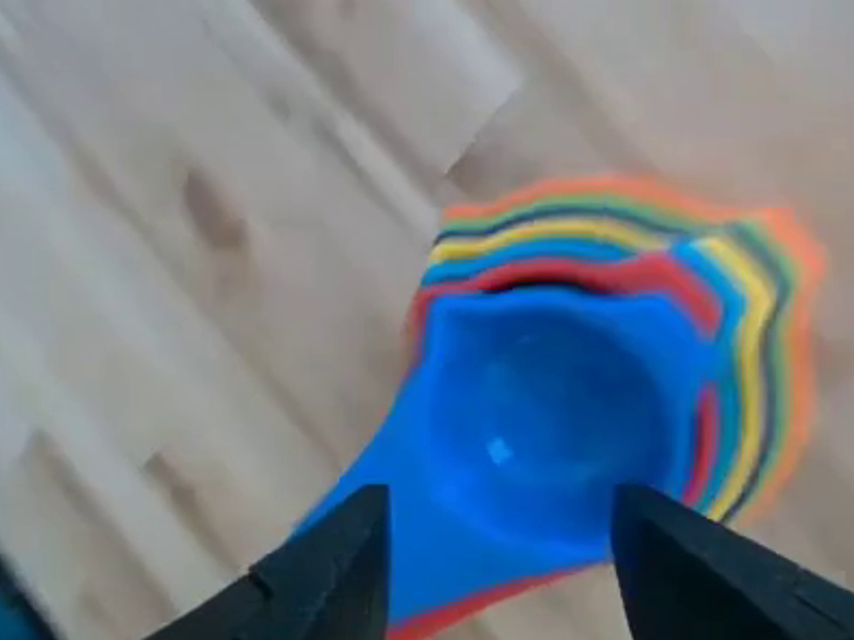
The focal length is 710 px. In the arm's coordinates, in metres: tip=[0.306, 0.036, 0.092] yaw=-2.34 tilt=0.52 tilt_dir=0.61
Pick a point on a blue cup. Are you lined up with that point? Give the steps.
Blue cup: pixel (550, 422)
Going straight down, the gripper lands at: (586, 446)
Offset right in the picture ≈ -0.008 m
Offset up in the picture ≈ 0.003 m
Picture right, in the arm's axes = (cos(yaw), sin(yaw)) = (cos(-2.34), sin(-2.34)) = (-0.696, -0.718)
Picture up, in the arm's axes = (-sin(yaw), cos(yaw)) = (0.718, -0.696)
Move = offset right × picture right + offset up × picture up = -0.008 × (-0.696, -0.718) + 0.003 × (0.718, -0.696) = (0.008, 0.004) m
Goal = tip + move = (0.306, 0.036) + (0.008, 0.004) = (0.314, 0.040) m
Length of the move = √(0.008² + 0.004²) = 0.009 m
Lined up (within 0.02 m)? 0.009 < 0.02, so yes
